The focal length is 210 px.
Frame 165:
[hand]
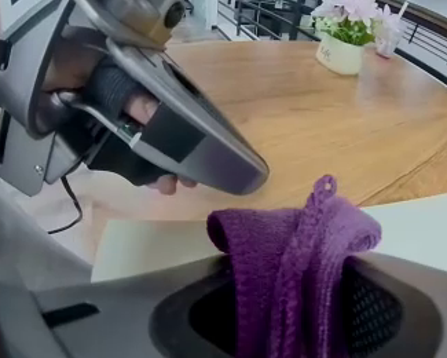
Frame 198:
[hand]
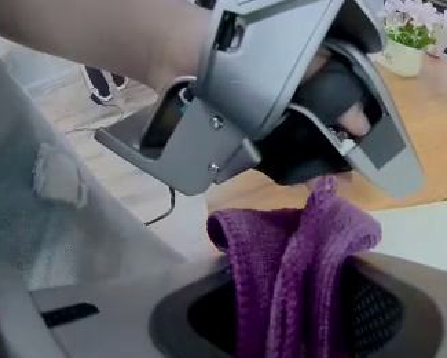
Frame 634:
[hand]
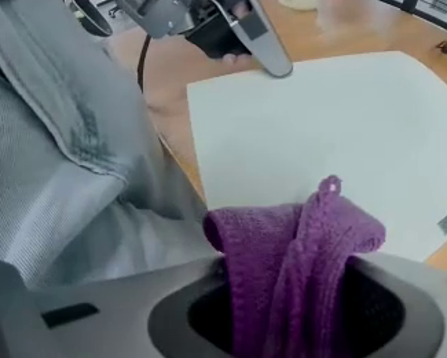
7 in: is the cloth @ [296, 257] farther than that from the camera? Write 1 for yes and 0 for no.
0

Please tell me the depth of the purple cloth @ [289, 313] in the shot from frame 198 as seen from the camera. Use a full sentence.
Seen from the camera, the purple cloth @ [289, 313] in the shot from frame 198 lies at a depth of 2.7 in.

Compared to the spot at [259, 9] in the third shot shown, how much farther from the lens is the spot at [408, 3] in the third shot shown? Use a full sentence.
The depth of the spot at [408, 3] in the third shot shown exceeds that of the spot at [259, 9] in the third shot shown by 12.5 in.

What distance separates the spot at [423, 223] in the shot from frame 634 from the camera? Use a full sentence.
The depth of the spot at [423, 223] in the shot from frame 634 is 4.0 in.

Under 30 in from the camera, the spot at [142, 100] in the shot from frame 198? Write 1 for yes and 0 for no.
0

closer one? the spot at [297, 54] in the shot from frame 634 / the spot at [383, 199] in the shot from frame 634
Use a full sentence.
Comparing the spot at [297, 54] in the shot from frame 634 with the spot at [383, 199] in the shot from frame 634, the nearer to the camera is the spot at [383, 199] in the shot from frame 634.

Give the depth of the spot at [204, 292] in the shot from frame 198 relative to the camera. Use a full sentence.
Looking through the camera, the spot at [204, 292] in the shot from frame 198 is about 2.4 in away.

